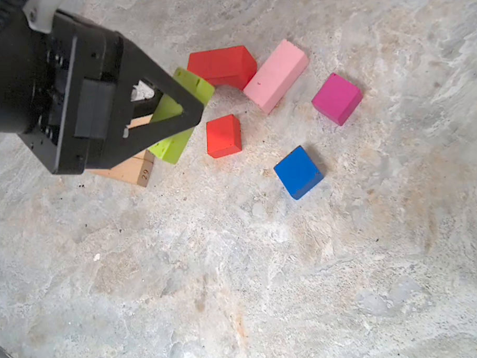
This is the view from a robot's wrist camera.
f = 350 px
Operator: If someone viewed this photo upside down, would the larger red block @ column 228, row 65 look lower than the blue block @ column 297, row 173 to them?
Robot: yes
Operator: Between the larger red block @ column 228, row 65 and the magenta cube @ column 339, row 96, which would min() with key set to pixel x return, the larger red block @ column 228, row 65 or the magenta cube @ column 339, row 96?
Robot: the larger red block
Operator: Scanning the image right to left, which of the red cube @ column 220, row 129 or the magenta cube @ column 339, row 96 would the arm reach last?
Robot: the red cube
